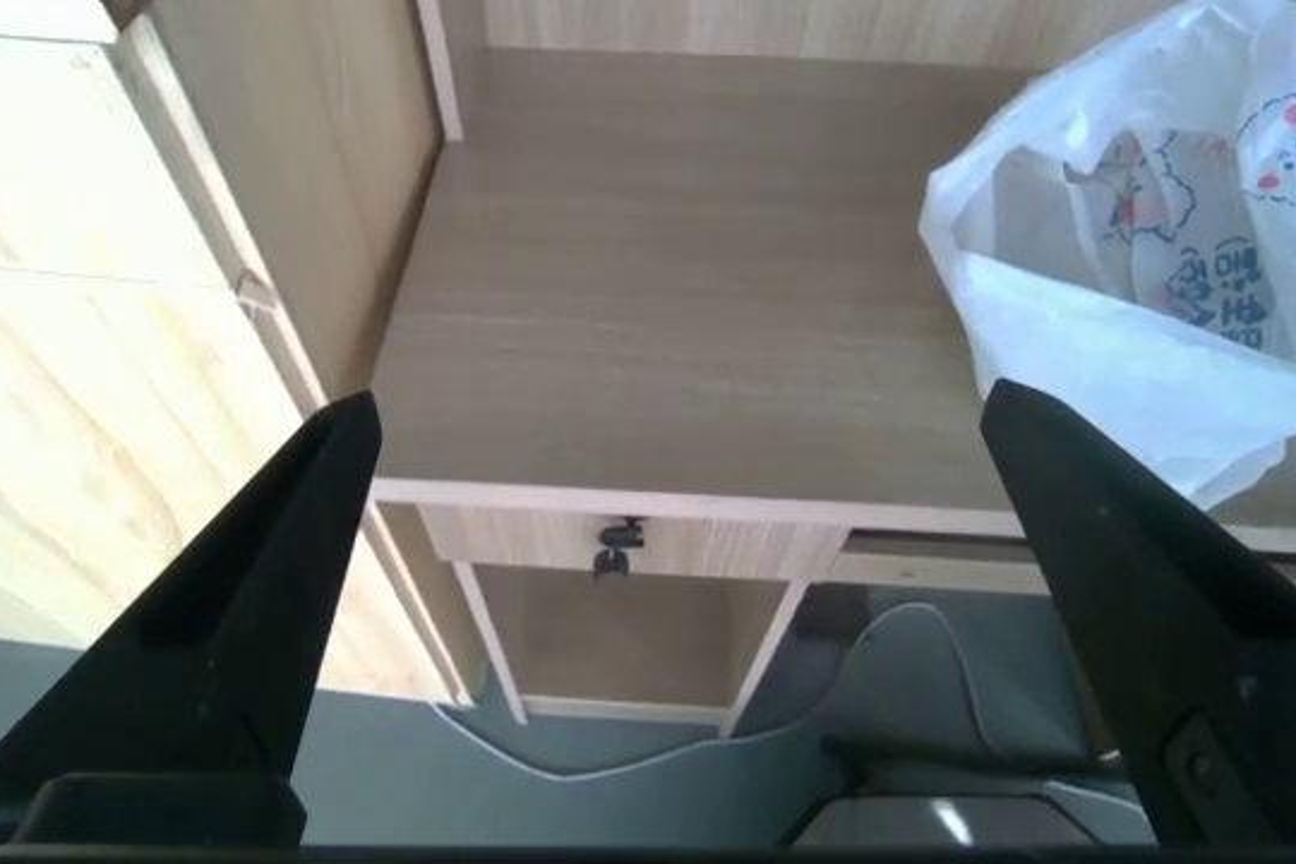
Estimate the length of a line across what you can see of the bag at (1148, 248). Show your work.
Actual size ≈ 28.6 cm
Edge pixels: (1088, 52), (1226, 499)
Size in the image = sqrt((1226 - 1088)^2 + (499 - 52)^2) = 468 px
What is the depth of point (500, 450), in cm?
48.8
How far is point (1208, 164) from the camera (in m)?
0.550
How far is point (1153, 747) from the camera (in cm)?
9.0
